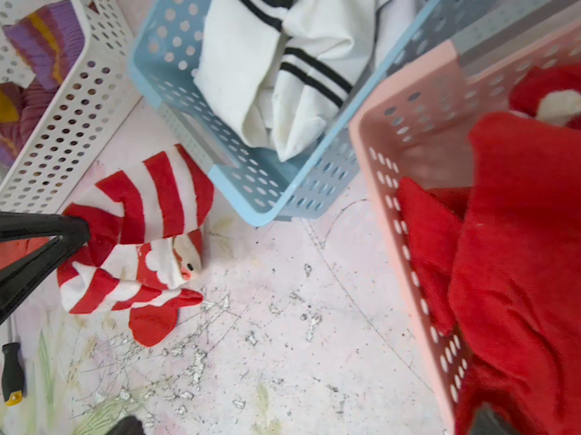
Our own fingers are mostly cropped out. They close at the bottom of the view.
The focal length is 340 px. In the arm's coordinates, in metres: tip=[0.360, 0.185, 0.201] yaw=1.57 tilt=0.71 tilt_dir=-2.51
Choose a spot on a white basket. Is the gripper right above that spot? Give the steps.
White basket: pixel (96, 98)
Spot straight below the gripper: (417, 333)
Error right in the image ~ -0.329 m
Error up in the image ~ 0.221 m
Image right, in the arm's axes = (cos(yaw), sin(yaw)) = (cos(1.57), sin(1.57)) = (0.001, 1.000)
Image up, in the arm's axes = (-sin(yaw), cos(yaw)) = (-1.000, 0.001)
Move = error right * image right + error up * image up = -0.329 * (0.001, 1.000) + 0.221 * (-1.000, 0.001) = (-0.221, -0.329) m
New position = tip + move = (0.360, 0.185) + (-0.221, -0.329) = (0.139, -0.144) m
Length of the move = sqrt((-0.221)**2 + (-0.329)**2) = 0.396 m
Lined up (within 0.02 m)? 0.396 >= 0.02, so no
